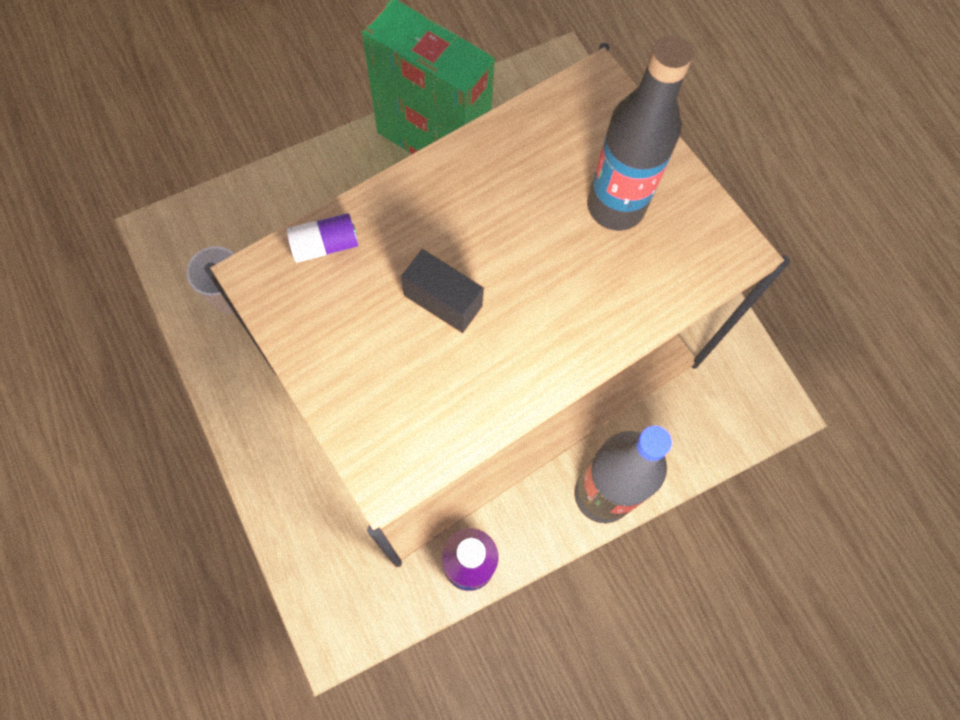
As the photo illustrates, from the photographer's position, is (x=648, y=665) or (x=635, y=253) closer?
(x=635, y=253)

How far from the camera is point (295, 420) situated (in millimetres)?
1110

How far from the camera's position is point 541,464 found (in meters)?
1.083

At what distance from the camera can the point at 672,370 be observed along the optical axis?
1.127 metres

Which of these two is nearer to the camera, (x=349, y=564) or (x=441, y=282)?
(x=441, y=282)

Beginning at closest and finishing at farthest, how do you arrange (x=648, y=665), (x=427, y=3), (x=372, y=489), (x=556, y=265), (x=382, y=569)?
(x=372, y=489), (x=556, y=265), (x=382, y=569), (x=648, y=665), (x=427, y=3)

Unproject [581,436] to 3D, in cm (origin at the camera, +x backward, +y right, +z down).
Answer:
(-109.6, 13.1, 9.8)

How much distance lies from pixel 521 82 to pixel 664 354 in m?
0.474

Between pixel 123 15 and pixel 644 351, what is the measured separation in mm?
1813

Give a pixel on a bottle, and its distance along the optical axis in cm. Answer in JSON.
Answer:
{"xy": [623, 474], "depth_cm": 87.6}

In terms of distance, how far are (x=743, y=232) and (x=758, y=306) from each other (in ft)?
3.535

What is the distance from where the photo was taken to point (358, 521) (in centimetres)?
107.1

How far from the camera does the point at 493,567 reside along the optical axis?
0.948m

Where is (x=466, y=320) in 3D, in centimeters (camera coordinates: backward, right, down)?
(-77.9, -1.2, -3.6)

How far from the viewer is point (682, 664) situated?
5.332 ft

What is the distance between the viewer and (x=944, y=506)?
173.5 cm

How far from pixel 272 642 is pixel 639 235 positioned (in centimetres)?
116.0

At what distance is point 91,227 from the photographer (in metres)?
1.878
